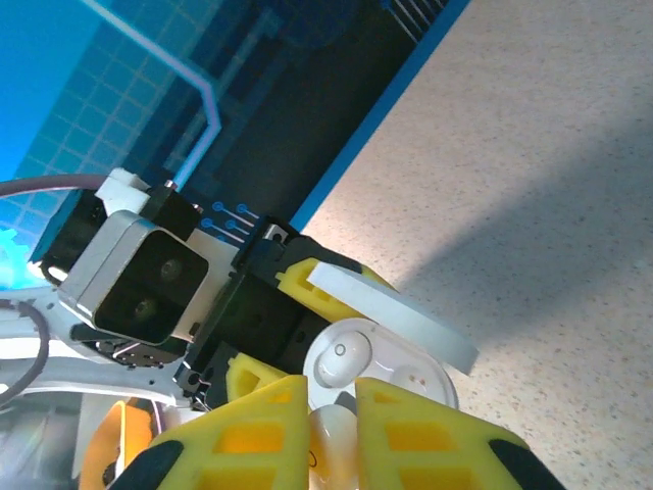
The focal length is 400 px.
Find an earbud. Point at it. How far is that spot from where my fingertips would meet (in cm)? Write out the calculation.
Where the fingertips would meet: pixel (333, 397), depth ≈ 9.3 cm
Earbud: pixel (345, 357), depth ≈ 14.3 cm
Forward = object depth - fingertip depth = 14.3 - 9.3 = 5.0 cm
Right of the fingertips ≈ 0.5 cm
Down from the fingertips ≈ 0.4 cm
Straight-line distance = √(forward² + right² + down²) = √(5.0² + 0.5² + 0.4²) = 5.0 cm
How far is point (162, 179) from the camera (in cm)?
65.9
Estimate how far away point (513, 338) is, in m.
0.37
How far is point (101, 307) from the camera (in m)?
0.14
